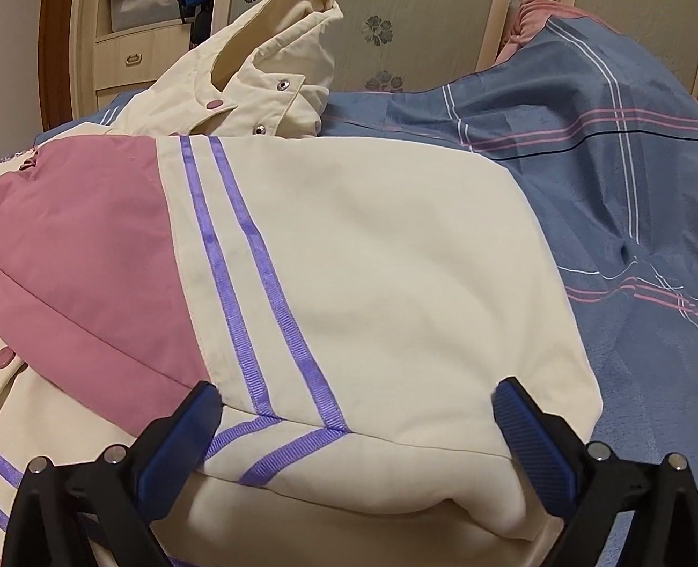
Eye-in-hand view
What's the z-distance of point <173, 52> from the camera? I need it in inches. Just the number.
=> 29.6
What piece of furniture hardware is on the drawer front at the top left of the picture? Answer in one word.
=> Handle
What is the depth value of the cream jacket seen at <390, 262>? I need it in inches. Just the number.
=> 5.5
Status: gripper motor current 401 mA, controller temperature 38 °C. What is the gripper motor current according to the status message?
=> 401 mA
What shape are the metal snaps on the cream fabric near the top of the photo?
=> The metal snaps are round.
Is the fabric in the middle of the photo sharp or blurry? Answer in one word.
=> Sharp
